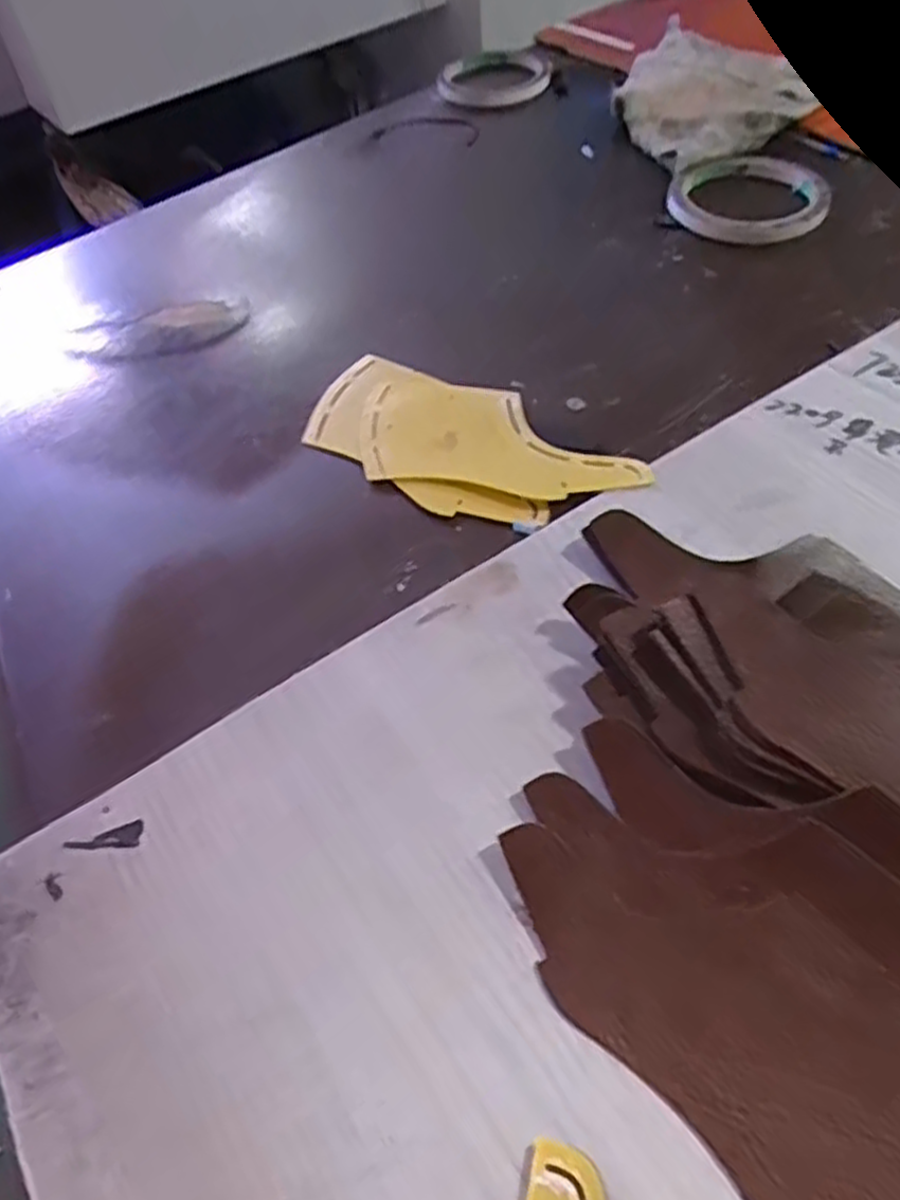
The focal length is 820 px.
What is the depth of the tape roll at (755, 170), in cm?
51.1
